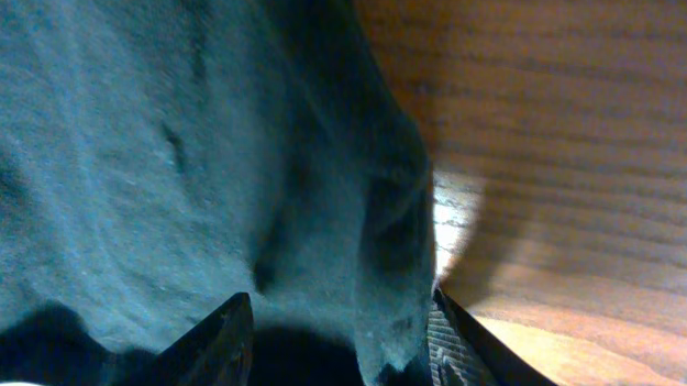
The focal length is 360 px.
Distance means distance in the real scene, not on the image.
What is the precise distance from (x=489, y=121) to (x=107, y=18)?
74 millimetres

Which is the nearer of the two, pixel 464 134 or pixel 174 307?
pixel 464 134

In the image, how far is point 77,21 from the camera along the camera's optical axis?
6.8 centimetres

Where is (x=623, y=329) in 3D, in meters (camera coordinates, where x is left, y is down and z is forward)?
(-0.069, 0.034, 0.088)

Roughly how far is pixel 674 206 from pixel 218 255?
102 millimetres

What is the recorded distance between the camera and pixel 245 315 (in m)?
0.088

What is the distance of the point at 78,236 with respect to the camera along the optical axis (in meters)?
0.102

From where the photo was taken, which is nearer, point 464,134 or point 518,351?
point 464,134

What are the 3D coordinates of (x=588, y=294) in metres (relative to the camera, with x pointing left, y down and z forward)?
(-0.058, 0.024, 0.084)

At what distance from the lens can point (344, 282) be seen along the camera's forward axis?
3.59 inches

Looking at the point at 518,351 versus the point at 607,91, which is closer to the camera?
the point at 607,91

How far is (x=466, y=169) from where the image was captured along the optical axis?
73mm

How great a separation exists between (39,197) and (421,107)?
0.106 meters

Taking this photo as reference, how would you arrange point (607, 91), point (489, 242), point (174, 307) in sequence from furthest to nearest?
point (174, 307) → point (489, 242) → point (607, 91)

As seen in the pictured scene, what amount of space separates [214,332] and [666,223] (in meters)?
0.092

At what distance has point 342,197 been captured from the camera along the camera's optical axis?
79 millimetres

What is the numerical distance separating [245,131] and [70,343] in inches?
4.62

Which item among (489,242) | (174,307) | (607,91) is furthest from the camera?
(174,307)

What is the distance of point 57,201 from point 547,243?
12.6cm

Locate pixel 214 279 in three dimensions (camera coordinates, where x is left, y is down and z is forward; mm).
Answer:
(36, 24, 100)

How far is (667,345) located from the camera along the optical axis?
0.289ft

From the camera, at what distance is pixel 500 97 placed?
0.211 feet

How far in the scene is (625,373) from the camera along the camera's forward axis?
0.096 m
